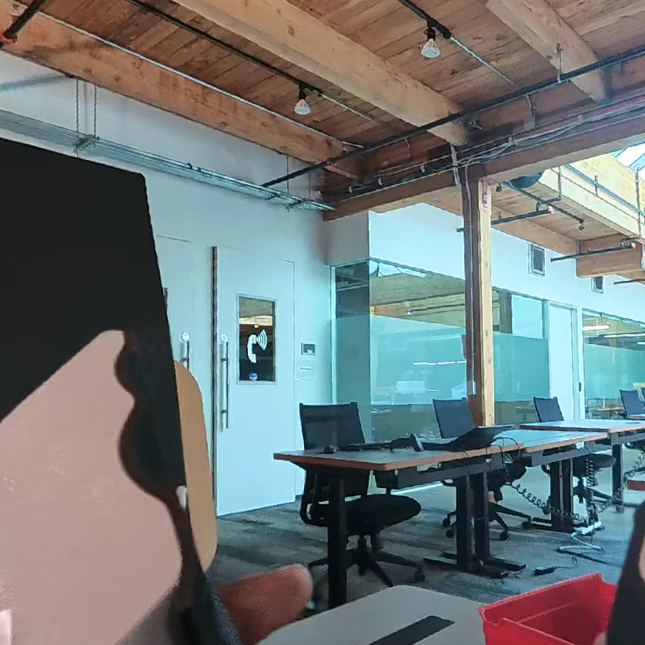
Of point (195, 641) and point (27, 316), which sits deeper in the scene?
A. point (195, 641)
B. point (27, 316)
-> B
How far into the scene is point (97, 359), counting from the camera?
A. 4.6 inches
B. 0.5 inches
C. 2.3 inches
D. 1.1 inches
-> A
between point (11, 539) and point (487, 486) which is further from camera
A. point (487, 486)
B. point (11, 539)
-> A
